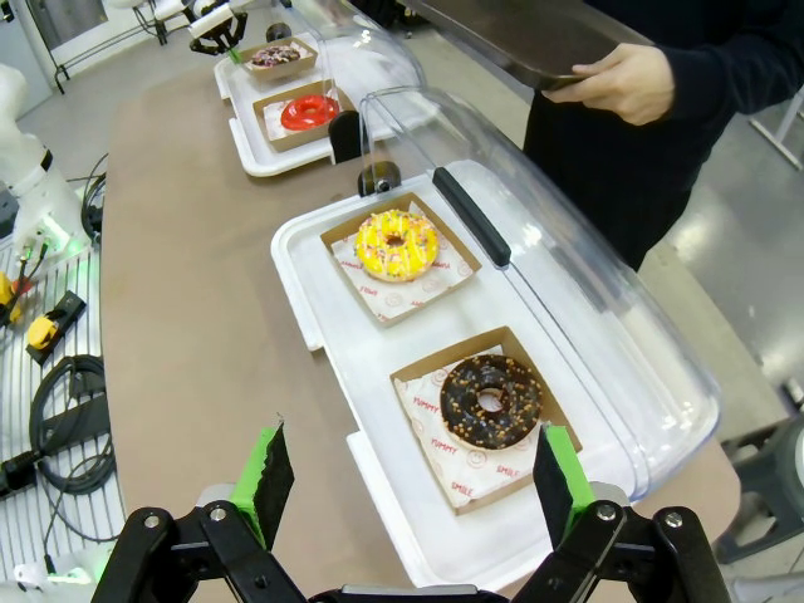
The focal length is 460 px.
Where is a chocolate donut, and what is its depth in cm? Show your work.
Location: (490, 373)
Edges: (441, 402), (542, 402)
Size in pixels = 542 − 441 = 101 px
Actual size ≈ 9.2 cm
Depth = focal length × actual size ÷ size in pixels = 460 × 9.2 ÷ 101 = 41.9 cm
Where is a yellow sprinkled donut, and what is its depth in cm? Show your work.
Location: (397, 241)
Edges: (356, 245), (437, 245)
Size in pixels = 437 − 356 = 81 px
Actual size ≈ 9.2 cm
Depth = focal length × actual size ÷ size in pixels = 460 × 9.2 ÷ 81 = 52.2 cm
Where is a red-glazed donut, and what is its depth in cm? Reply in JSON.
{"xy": [308, 112], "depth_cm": 65.7}
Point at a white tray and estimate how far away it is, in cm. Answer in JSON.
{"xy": [361, 72], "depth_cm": 59.4}
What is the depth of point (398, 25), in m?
2.641
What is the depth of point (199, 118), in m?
0.736
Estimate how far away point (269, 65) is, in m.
0.731
